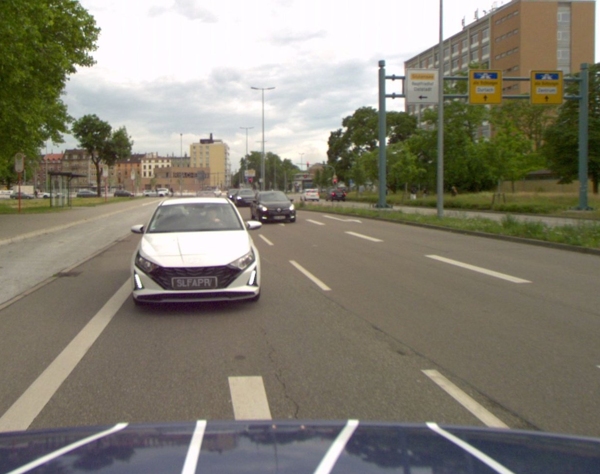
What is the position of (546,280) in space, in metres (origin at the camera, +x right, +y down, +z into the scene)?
(3.97, 0.67, 8.81)

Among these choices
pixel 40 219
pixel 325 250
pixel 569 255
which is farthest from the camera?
pixel 40 219

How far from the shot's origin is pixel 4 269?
889 cm

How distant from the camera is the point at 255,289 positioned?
580 cm

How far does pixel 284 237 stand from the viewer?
15453mm

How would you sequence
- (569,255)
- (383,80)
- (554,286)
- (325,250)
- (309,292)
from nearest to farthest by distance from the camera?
(309,292) < (554,286) < (569,255) < (325,250) < (383,80)

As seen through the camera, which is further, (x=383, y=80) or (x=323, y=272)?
(x=383, y=80)

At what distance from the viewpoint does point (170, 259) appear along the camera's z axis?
563 cm

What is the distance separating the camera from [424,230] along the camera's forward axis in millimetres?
17375

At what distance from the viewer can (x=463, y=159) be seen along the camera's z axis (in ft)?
180

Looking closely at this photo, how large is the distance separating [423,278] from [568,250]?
452 centimetres

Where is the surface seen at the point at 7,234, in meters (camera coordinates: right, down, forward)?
(-10.10, -0.02, 13.72)

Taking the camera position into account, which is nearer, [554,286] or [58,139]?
[554,286]

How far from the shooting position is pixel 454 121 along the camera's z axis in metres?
59.0

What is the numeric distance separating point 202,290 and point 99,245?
9814 mm

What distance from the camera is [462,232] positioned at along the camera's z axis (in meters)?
15.3

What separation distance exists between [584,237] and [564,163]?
33.6 meters

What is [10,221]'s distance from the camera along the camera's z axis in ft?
61.1

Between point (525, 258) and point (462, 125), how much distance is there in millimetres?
49497

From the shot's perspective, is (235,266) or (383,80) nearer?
(235,266)

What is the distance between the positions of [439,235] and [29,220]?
57.7ft

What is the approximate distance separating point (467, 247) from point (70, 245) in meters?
11.5

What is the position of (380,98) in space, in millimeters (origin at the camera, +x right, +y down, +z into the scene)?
(3711, -6941, 23191)
